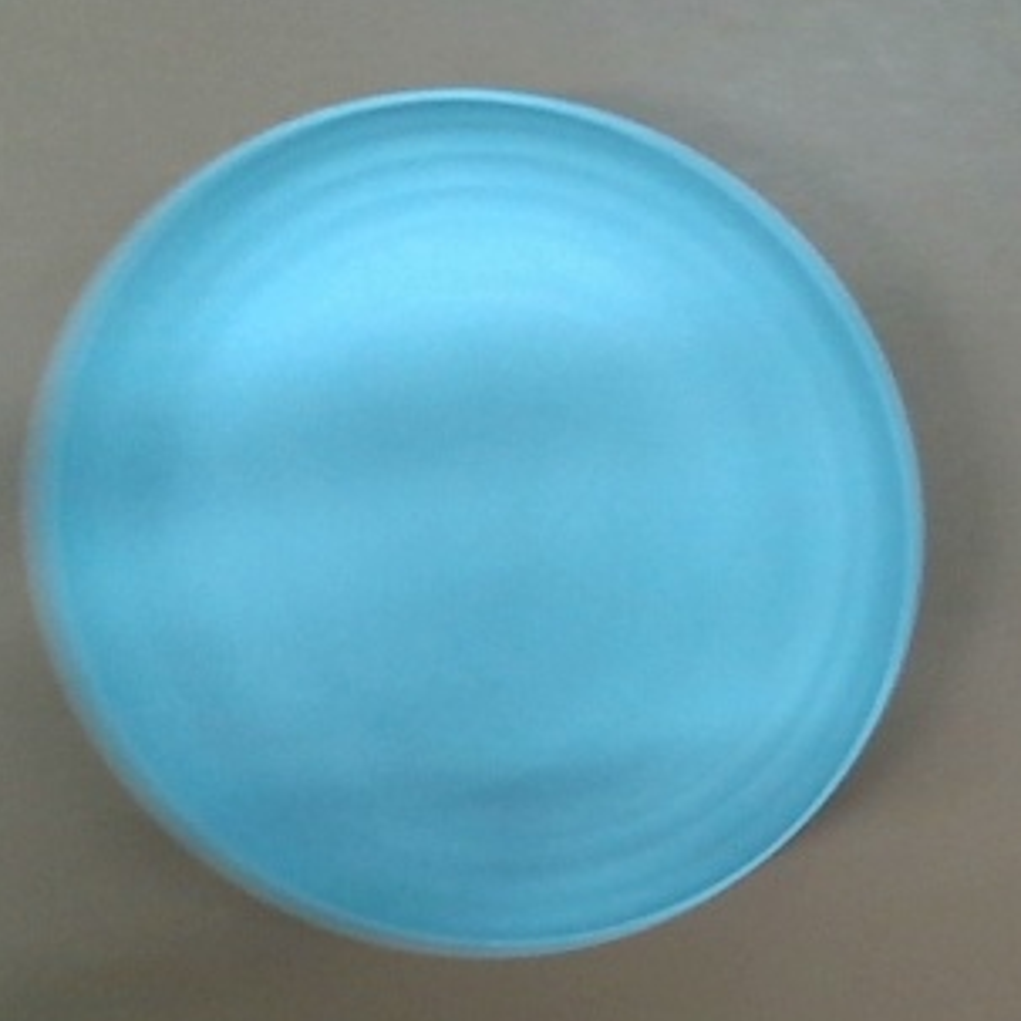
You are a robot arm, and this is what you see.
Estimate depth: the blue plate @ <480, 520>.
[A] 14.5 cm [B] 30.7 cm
B
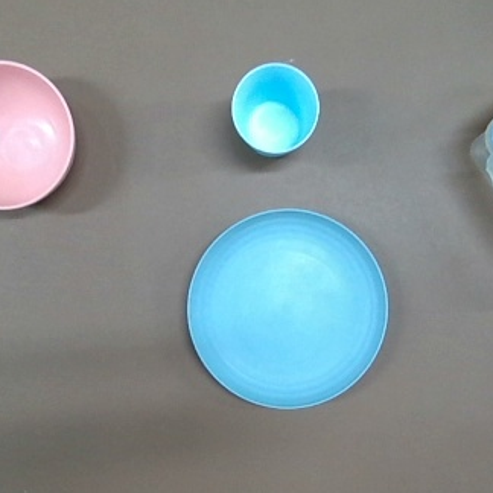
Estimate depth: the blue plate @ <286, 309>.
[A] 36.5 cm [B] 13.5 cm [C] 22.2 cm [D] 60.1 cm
D
